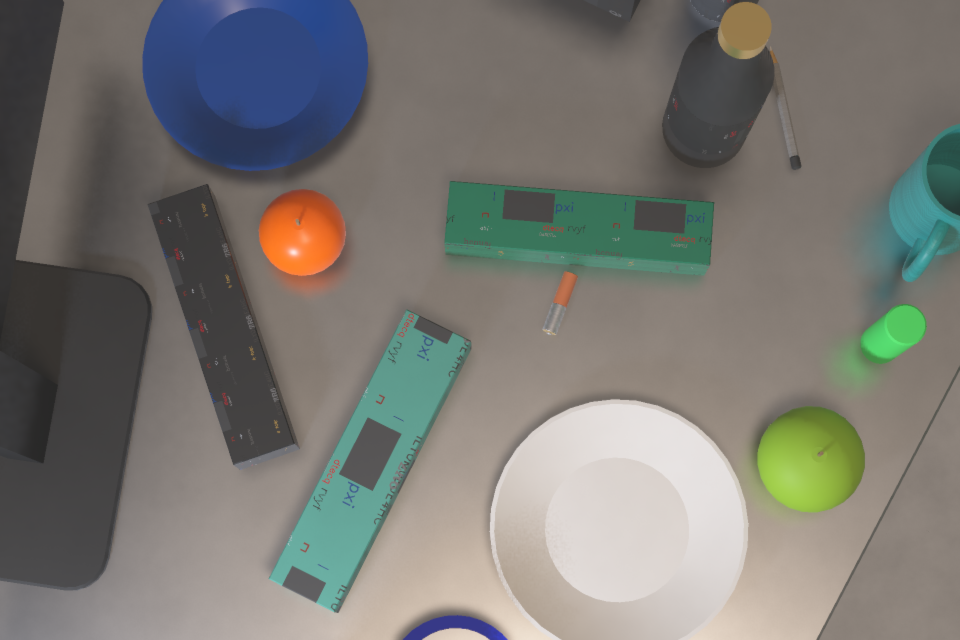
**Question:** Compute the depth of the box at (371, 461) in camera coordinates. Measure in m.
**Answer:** Looking through the camera, the box at (371, 461) is about 1.31 metres away.

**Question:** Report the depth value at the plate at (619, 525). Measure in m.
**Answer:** The z-distance from the camera to the plate at (619, 525) is 1.34 metres.

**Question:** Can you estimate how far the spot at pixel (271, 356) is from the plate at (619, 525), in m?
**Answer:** As the crow flies, the plate at (619, 525) to the spot at pixel (271, 356) is 0.27 metres.

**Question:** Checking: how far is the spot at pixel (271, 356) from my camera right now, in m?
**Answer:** The spot at pixel (271, 356) lies at roughly 1.37 metres from the camera.

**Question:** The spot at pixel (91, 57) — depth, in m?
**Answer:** The z-distance from the camera to the spot at pixel (91, 57) is 1.40 metres.

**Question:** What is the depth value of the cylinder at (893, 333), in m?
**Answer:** Along the camera's viewing axis, the cylinder at (893, 333) is 1.28 metres out.

